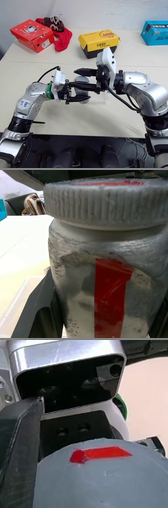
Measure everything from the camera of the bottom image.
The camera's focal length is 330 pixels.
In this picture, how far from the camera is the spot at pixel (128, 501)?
8.6 centimeters
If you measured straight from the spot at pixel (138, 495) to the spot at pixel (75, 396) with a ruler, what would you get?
6.1 centimeters
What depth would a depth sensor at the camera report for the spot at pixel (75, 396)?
13.7 centimeters
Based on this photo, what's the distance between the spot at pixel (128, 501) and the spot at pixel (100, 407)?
6.8 centimeters
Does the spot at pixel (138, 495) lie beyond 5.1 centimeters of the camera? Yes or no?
Yes
